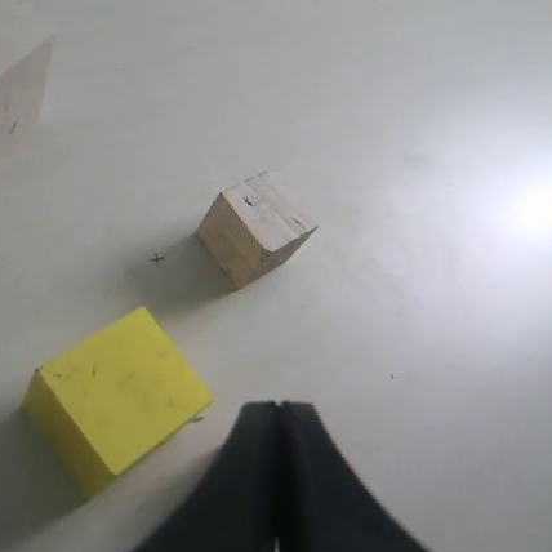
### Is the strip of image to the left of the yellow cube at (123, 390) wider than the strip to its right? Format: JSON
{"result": "no"}

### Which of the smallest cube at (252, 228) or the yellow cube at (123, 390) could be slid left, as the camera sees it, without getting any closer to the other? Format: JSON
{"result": "the yellow cube"}

